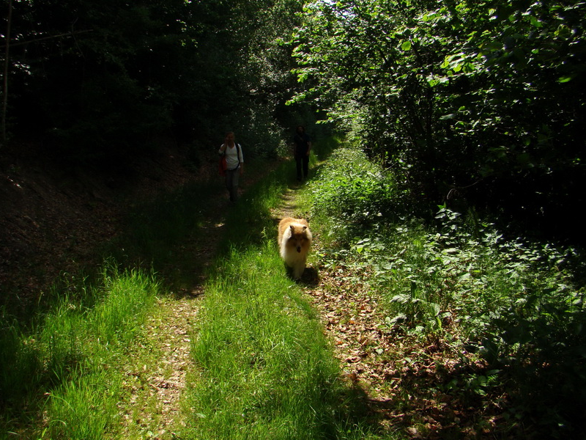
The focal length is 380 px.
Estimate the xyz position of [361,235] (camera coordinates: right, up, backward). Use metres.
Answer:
(1.28, -0.29, -7.20)

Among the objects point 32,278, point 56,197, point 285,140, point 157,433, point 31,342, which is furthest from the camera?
point 285,140

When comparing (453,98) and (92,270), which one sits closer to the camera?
(453,98)

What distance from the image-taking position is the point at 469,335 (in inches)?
151

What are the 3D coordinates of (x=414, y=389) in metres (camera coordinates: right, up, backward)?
(1.16, -1.62, -3.70)

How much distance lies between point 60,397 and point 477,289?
419 cm

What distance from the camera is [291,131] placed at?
26.4 meters

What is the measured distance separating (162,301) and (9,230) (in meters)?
3.18

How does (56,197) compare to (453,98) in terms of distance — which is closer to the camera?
(453,98)

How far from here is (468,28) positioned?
517cm

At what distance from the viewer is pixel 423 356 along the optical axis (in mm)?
4038

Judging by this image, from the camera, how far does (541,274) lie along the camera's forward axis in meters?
4.35

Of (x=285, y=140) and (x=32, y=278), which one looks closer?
(x=32, y=278)

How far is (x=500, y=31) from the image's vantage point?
397 cm

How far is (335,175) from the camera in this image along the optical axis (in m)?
11.8

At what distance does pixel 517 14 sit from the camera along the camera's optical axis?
147 inches

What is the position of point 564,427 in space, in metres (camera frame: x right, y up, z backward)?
(1.89, -1.45, -2.74)

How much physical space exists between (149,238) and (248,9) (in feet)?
54.2

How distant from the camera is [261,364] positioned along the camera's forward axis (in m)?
4.03

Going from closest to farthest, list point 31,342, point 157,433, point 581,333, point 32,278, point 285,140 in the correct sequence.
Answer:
point 581,333 → point 157,433 → point 31,342 → point 32,278 → point 285,140

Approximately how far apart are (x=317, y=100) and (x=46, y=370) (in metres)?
7.99

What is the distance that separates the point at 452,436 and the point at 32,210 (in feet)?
25.3

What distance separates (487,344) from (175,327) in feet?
11.6
